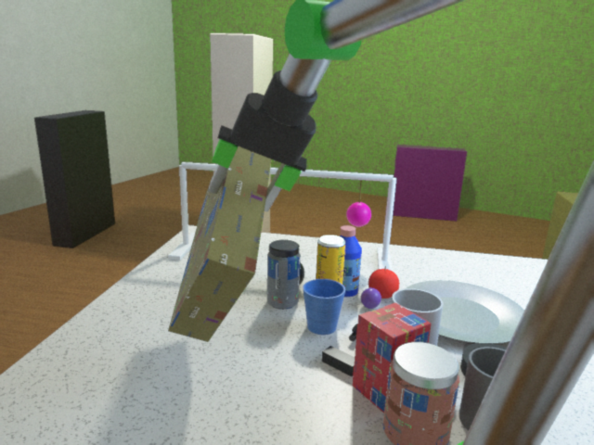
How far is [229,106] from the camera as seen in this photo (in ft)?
7.538

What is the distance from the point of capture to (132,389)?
0.665m

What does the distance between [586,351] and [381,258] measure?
82.8 centimetres

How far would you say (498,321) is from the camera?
0.875 meters

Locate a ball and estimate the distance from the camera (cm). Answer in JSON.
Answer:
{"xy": [358, 214], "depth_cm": 106.1}

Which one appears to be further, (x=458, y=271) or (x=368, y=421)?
(x=458, y=271)

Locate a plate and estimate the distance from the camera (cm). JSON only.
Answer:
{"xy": [473, 311], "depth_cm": 90.5}

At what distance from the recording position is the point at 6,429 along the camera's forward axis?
0.587 metres

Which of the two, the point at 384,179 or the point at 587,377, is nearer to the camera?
the point at 587,377

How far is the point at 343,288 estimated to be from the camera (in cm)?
81.7

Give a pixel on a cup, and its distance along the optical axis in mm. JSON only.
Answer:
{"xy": [323, 308], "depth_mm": 791}

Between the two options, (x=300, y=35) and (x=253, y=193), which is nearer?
(x=300, y=35)

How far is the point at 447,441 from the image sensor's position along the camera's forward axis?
0.575 meters

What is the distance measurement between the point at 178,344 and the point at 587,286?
0.647 meters

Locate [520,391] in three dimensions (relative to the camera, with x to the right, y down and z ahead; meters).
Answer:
(0.148, 0.112, 0.309)

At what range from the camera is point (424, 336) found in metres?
0.636

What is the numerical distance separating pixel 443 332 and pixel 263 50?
192.8 cm

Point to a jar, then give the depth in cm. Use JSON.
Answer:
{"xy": [420, 395], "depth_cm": 53.8}

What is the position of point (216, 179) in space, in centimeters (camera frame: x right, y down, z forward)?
(-11.2, -6.0, 65.5)

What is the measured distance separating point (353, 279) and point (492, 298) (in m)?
0.284

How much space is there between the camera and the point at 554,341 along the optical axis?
0.285 metres
